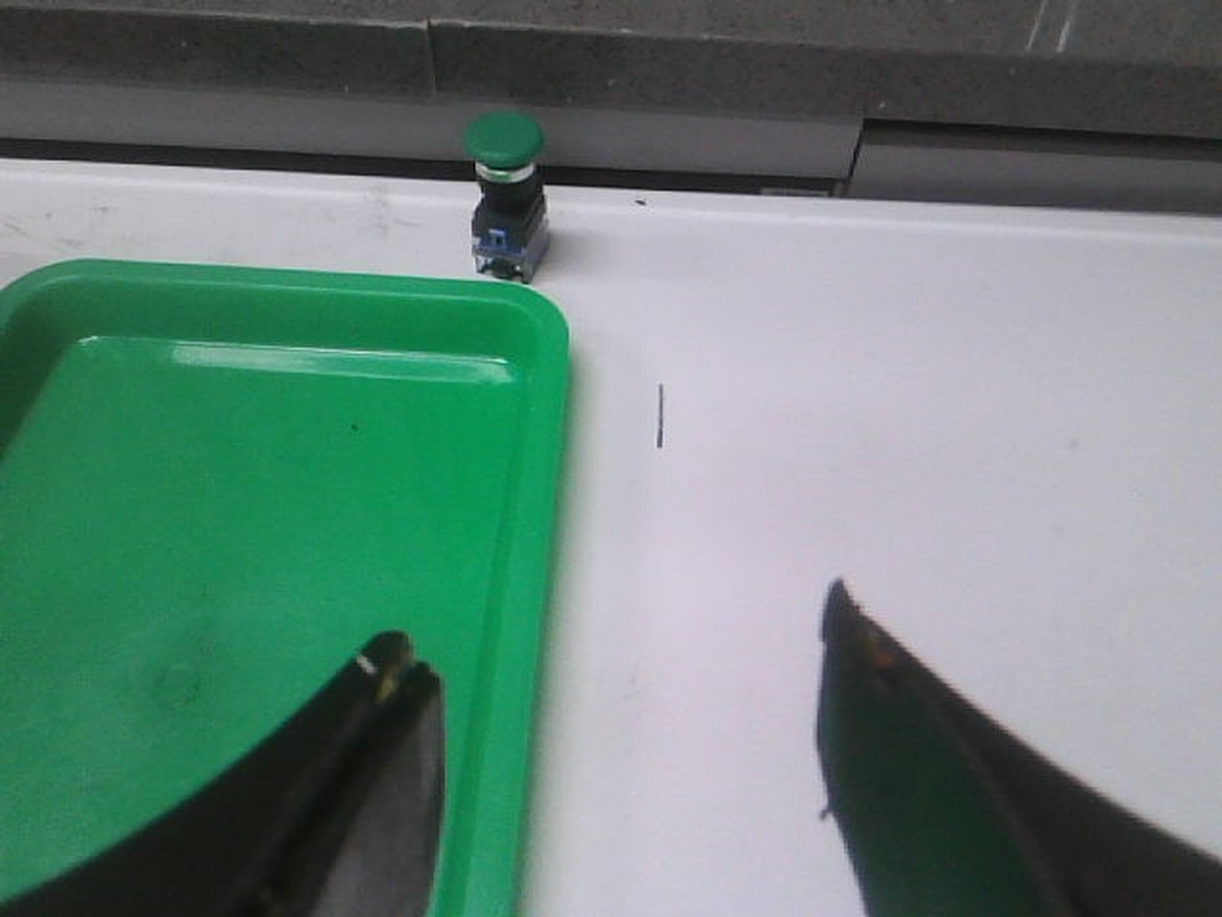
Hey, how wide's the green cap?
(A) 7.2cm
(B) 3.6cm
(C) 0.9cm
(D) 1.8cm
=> B
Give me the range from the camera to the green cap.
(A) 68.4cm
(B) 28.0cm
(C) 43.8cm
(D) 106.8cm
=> C
